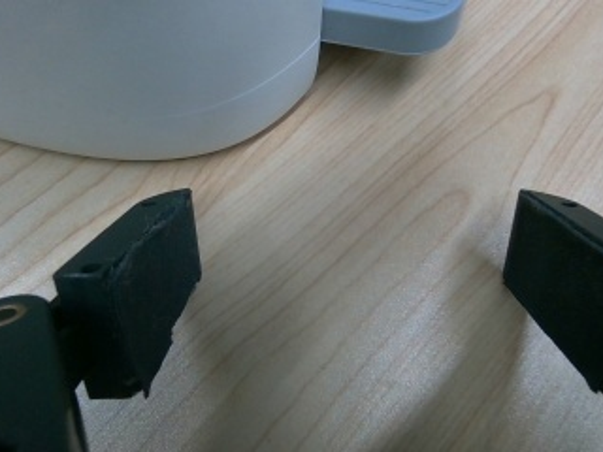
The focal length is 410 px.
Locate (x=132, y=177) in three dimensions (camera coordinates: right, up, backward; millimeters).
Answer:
(-47, 14, -118)

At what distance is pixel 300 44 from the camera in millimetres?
101

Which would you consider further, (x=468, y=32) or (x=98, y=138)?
(x=468, y=32)

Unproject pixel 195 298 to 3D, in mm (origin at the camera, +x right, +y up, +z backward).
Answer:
(-26, -18, -103)

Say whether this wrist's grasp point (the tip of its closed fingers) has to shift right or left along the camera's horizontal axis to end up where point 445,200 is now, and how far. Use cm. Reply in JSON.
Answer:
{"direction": "right", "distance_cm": 2.3}

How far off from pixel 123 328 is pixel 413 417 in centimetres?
6.3

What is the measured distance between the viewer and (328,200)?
0.370ft

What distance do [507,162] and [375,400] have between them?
0.076 meters

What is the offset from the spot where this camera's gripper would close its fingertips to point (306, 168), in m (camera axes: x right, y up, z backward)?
(-0.015, 0.018, -0.007)

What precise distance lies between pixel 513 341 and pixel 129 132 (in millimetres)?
108

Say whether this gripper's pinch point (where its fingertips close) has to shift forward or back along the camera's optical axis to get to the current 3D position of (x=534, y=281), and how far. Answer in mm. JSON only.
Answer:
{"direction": "back", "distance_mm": 29}

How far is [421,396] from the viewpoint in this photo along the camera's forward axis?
9.1cm

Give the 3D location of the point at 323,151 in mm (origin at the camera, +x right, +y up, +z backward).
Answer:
(7, 22, -120)

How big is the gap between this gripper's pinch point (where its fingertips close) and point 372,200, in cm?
1.0

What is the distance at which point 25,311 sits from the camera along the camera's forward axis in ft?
0.213

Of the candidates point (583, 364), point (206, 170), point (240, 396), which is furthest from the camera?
point (206, 170)

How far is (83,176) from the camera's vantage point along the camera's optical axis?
0.119 metres

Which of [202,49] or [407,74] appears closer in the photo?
[202,49]

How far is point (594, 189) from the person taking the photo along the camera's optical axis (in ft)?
0.363

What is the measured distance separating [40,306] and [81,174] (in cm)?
6.4

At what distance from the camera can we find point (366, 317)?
99mm

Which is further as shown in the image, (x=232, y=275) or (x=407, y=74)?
(x=407, y=74)

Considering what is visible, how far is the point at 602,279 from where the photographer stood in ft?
0.213

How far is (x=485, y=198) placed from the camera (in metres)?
0.111

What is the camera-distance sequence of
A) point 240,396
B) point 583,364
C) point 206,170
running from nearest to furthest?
point 583,364
point 240,396
point 206,170

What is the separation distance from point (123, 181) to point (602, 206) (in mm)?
134

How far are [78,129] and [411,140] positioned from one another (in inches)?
3.56
